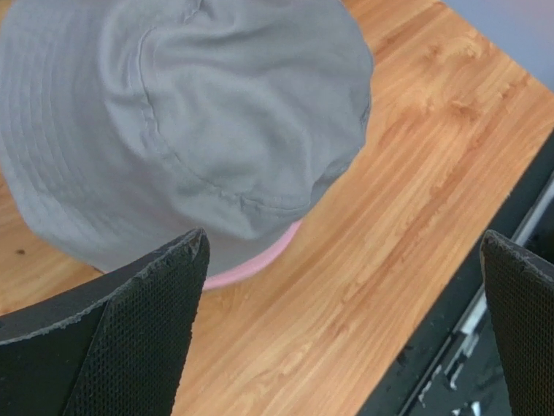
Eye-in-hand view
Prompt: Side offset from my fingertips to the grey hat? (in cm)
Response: 8.0 cm left or so.

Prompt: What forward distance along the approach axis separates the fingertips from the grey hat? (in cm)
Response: Around 9.8 cm forward.

